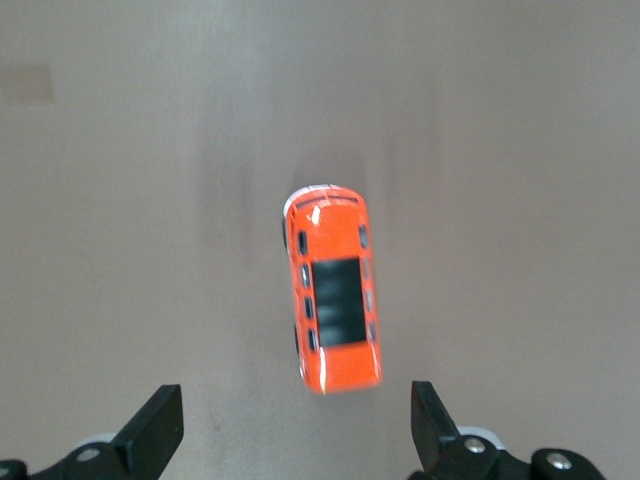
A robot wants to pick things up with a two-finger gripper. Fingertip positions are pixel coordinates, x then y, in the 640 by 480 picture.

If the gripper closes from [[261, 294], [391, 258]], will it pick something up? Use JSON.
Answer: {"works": true}

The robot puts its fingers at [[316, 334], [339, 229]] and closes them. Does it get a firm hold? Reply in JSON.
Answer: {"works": false, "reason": "too_narrow"}

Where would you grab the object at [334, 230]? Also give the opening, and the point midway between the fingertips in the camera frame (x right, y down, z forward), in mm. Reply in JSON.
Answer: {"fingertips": [[273, 287], [380, 276]], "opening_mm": 66, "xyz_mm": [3, 23, 237]}

